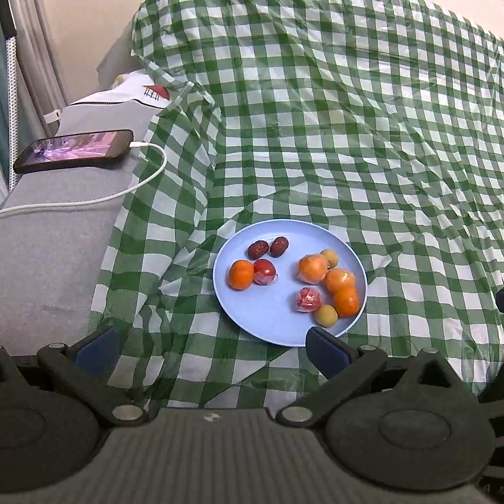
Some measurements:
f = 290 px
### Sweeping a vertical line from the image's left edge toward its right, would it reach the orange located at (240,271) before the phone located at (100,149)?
no

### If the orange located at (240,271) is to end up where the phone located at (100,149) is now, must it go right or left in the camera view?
left

